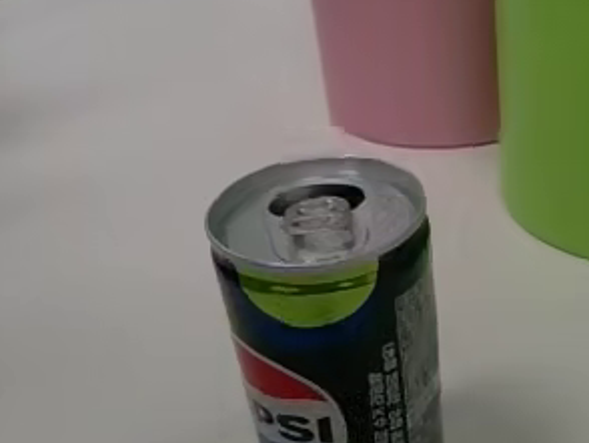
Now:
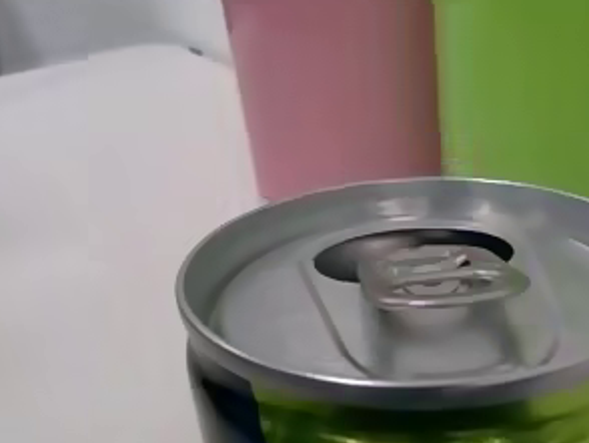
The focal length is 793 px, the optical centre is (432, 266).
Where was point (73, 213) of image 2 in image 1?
[147, 94]
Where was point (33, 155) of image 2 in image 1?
[106, 49]
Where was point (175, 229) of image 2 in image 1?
[243, 105]
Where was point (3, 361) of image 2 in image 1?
[93, 204]
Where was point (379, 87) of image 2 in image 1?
out of view
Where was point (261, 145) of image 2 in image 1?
[326, 14]
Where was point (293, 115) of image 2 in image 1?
out of view
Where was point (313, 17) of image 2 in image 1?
out of view
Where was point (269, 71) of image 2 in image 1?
out of view
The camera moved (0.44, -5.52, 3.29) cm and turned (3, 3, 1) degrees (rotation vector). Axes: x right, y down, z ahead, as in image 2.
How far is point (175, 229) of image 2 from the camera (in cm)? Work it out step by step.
In image 1: (243, 105)
Lens distortion: small
With the camera's turn undone = (243, 105) rotated by (-3, -3, -1) degrees = (198, 150)
Parallax in y = 150 - 229 = -79 px
Pixels from centre = 150 - 266 = -116 px
Depth = (focal length × move down - pixels from centre × move ahead) / parallax = (793 × (-5.52) - (-116) × 3.29) / (-79) = (-4377.36 - (-381.64)) / (-79) = -3995.72 / (-79) = 50.6 cm
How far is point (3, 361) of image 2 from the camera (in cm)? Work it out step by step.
In image 1: (93, 204)
Lens distortion: too large to triangulate
Depth by eye ≈ 38.5 cm
